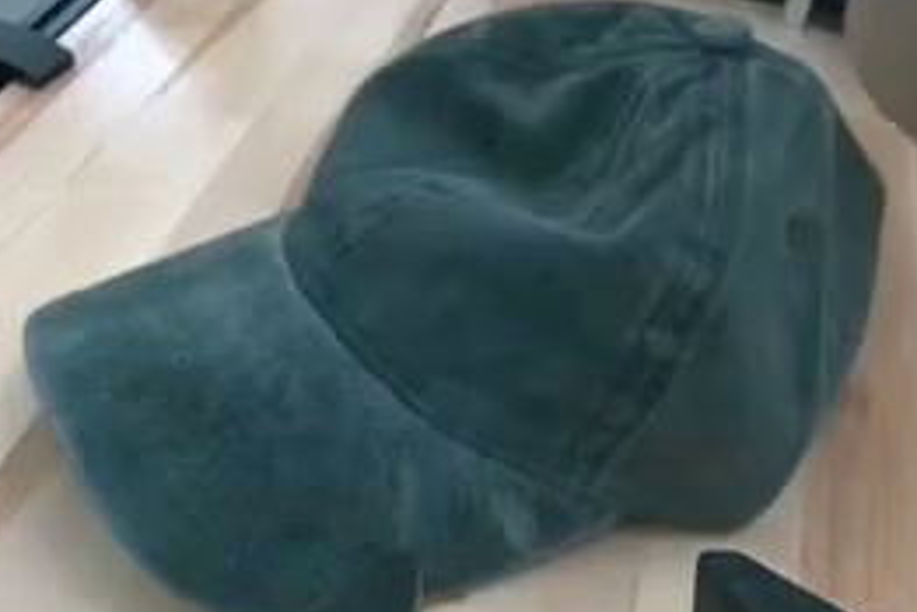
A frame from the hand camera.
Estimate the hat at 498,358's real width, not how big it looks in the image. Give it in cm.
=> 15.6 centimetres
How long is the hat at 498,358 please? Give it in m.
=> 0.243 metres
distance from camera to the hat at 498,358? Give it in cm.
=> 28.8 centimetres
